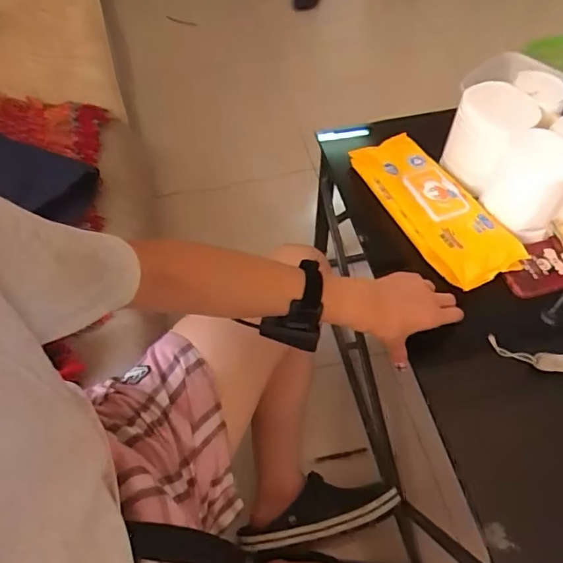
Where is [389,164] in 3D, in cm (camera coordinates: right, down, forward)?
(16.6, -17.9, 76.3)

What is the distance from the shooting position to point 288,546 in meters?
0.830

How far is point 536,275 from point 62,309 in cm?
61.8

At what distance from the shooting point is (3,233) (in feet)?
1.093

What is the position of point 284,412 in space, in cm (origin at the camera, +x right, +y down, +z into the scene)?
(0.5, 21.0, 79.8)

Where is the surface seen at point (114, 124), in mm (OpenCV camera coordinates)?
(-317, -297, 945)

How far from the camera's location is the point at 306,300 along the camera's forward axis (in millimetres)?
528

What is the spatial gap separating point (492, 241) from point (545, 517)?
34.5cm

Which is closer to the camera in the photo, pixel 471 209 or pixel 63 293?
pixel 63 293

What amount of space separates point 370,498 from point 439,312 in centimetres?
40.2

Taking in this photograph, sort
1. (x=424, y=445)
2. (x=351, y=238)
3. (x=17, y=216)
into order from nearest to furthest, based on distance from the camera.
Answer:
(x=17, y=216), (x=424, y=445), (x=351, y=238)

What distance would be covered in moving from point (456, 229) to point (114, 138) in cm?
63.7

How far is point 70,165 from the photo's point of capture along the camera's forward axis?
30.45 inches

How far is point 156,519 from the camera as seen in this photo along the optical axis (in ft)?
1.544

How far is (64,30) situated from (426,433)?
1013mm

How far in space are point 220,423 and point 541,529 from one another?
1.245ft

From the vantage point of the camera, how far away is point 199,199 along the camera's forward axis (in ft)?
4.306

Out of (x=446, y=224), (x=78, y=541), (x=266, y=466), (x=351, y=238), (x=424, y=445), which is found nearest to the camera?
(x=78, y=541)

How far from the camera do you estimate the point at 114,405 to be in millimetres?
583

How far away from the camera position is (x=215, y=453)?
0.619m

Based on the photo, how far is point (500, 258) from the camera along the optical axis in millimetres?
676

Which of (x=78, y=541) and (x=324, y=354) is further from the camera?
(x=324, y=354)

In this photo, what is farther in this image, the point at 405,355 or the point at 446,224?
the point at 446,224
